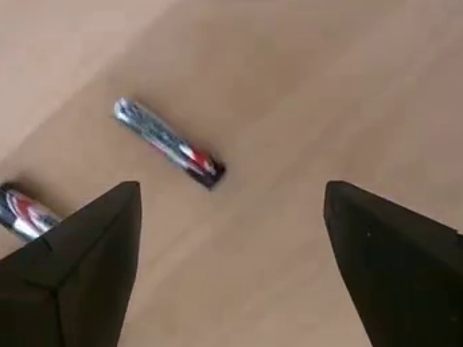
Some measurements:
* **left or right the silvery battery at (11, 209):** left
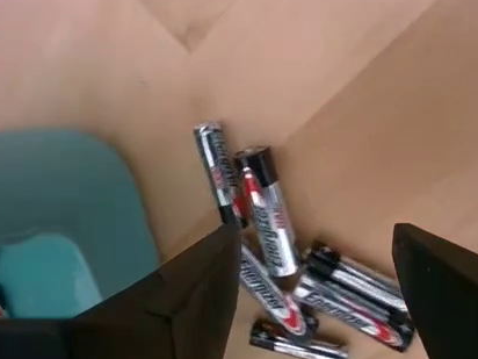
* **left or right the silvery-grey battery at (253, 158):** left
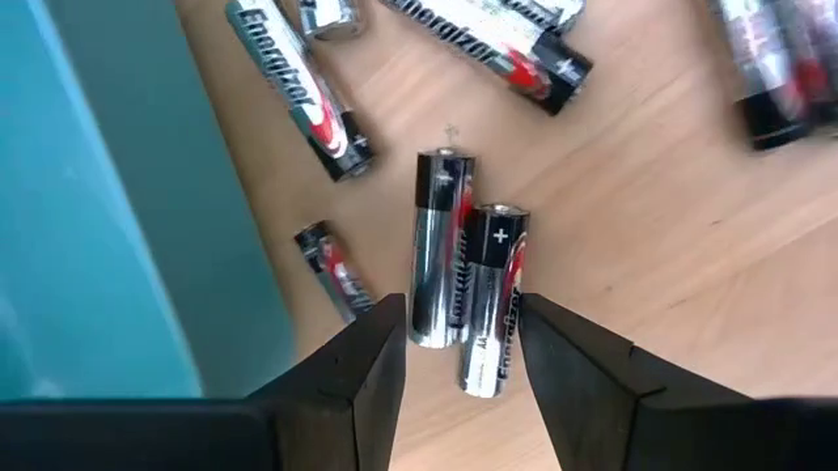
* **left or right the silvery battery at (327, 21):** left
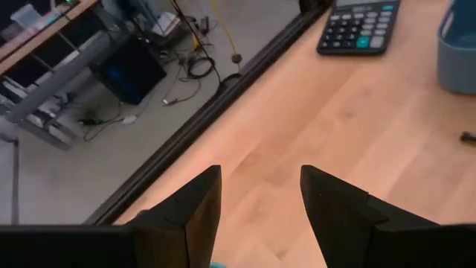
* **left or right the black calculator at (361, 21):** right
